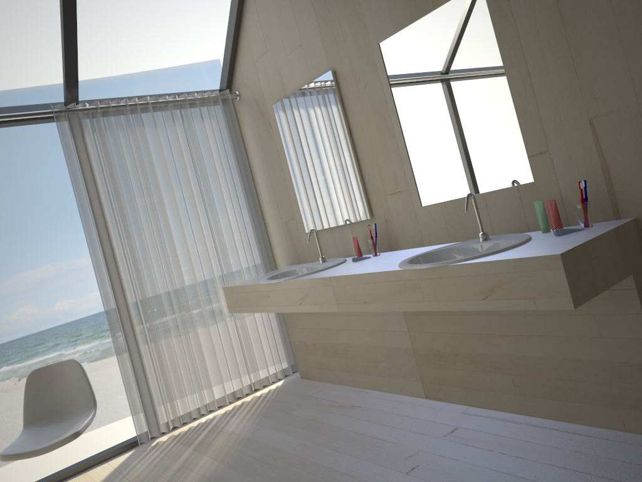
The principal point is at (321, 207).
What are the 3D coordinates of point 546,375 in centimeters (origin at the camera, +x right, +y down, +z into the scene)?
(93, 69, 230)

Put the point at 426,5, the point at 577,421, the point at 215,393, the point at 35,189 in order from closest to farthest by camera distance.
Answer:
1. the point at 577,421
2. the point at 426,5
3. the point at 215,393
4. the point at 35,189

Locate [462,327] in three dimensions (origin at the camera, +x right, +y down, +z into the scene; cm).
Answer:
(66, 56, 260)

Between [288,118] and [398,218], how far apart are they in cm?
105

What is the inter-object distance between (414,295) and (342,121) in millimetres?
1264

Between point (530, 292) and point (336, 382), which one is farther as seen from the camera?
point (336, 382)

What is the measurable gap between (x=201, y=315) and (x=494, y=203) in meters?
2.05

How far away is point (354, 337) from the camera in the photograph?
3.29 m

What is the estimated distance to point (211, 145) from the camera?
387 cm

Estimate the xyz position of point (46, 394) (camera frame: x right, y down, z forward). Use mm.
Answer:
(-1427, 971, 2888)

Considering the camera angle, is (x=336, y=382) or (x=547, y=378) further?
(x=336, y=382)

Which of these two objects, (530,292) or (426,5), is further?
(426,5)

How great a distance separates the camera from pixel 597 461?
194 cm

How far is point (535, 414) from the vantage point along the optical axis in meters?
2.38

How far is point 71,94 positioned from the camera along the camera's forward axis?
341 cm

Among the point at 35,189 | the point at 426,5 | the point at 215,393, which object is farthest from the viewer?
the point at 35,189

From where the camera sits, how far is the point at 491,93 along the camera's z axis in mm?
2391

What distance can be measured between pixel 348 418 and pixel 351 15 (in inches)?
83.9

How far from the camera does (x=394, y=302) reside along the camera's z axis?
2344 millimetres

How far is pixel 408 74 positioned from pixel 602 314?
54.8 inches

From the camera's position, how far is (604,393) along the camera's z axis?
211cm

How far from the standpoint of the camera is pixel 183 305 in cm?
359

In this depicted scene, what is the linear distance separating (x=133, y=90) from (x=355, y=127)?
38.3 feet
